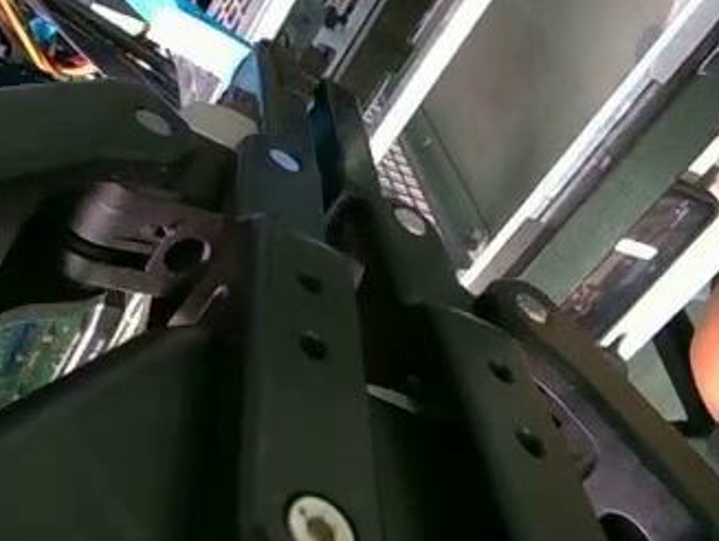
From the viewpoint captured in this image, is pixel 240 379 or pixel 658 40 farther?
pixel 658 40

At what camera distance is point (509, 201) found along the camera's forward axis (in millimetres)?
268

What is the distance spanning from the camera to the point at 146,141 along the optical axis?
104 millimetres

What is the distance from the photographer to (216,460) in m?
0.07

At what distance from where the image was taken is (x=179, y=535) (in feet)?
0.23

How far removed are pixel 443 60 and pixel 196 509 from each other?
0.15m

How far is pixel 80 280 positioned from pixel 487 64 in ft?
0.70

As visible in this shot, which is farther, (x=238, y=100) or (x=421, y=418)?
(x=238, y=100)

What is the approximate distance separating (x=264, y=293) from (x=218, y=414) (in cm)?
1.4

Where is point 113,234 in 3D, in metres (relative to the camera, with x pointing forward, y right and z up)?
(0.108, -0.031, 0.004)

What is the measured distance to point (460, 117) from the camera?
11.87 inches

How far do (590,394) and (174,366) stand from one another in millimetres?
54

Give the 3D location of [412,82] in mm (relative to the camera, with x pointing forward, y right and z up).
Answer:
(208, 12, 45)

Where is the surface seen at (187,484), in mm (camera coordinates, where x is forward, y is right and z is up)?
(73, -14, -18)

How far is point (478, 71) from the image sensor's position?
29.9 centimetres

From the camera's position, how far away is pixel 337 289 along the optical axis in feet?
0.31

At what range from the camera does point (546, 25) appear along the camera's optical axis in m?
0.27

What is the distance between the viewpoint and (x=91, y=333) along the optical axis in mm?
324

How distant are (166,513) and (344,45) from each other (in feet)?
0.49

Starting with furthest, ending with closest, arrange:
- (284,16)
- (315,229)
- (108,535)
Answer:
(284,16) → (315,229) → (108,535)

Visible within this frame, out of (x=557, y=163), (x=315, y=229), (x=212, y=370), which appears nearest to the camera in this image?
(x=212, y=370)

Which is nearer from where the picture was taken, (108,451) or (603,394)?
(108,451)
